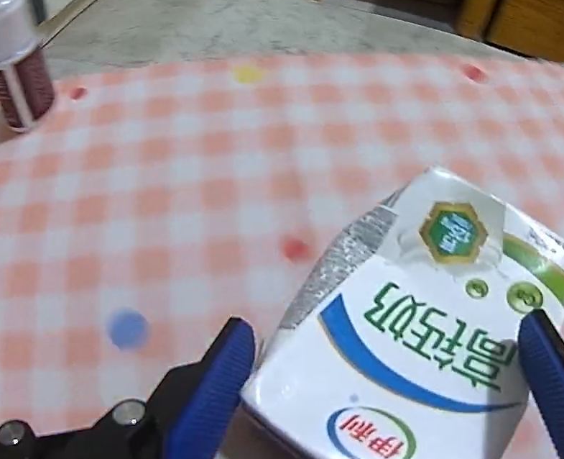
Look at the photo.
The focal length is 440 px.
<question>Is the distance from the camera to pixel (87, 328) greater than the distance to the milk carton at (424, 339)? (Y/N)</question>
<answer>Y</answer>
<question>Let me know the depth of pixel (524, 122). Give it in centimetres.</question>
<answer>22.2 centimetres</answer>
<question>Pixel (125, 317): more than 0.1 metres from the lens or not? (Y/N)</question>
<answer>Y</answer>
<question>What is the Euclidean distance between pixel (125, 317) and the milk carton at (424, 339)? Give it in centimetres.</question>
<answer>10.4 centimetres</answer>
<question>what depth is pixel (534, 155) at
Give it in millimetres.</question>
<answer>207 millimetres</answer>
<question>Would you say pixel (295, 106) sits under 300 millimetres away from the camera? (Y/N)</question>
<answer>Y</answer>
